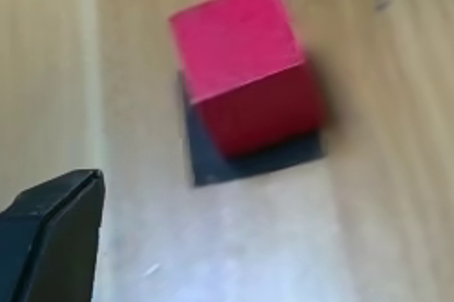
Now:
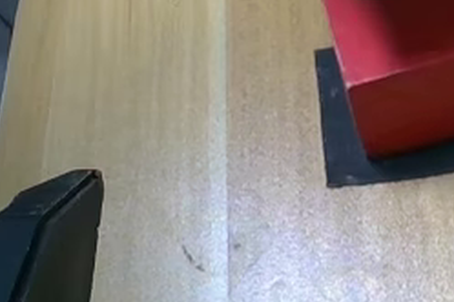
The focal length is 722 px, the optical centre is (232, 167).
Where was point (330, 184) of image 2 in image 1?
[196, 184]
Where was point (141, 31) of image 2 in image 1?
[24, 65]
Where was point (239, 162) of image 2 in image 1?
[117, 173]
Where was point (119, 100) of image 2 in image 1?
[9, 128]
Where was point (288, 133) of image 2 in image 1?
[157, 145]
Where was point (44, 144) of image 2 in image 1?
out of view
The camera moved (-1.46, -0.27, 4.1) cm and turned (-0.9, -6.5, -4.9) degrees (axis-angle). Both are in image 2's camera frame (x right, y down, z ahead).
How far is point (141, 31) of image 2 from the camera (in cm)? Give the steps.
Match in image 1: (24, 65)
Lens distortion: small
Corrected for the turn = (24, 65) rotated by (0.9, 6.5, 4.9) degrees = (119, 43)
Parallax in x = 119 − 141 = -22 px
Pixels from centre = 119 − 232 = -113 px
Depth = (focal length × move right − pixels from centre × move ahead) ÷ parallax = (722 × (-1.46) − (-113) × 4.1) ÷ (-22) = (-1054.12 − (-463.3)) ÷ (-22) = -590.82 ÷ (-22) = 26.9 cm
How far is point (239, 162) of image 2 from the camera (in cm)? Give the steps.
Match in image 1: (117, 173)
Lens distortion: small
Corrected for the turn = (117, 173) rotated by (0.9, 6.5, 4.9) degrees = (200, 155)
Parallax in x = 200 − 239 = -39 px
Pixels from centre = 200 − 232 = -32 px
Depth = (focal length × move right − pixels from centre × move ahead) ÷ parallax = (722 × (-1.46) − (-32) × 4.1) ÷ (-39) = (-1054.12 − (-131.2)) ÷ (-39) = -922.92 ÷ (-39) = 23.7 cm
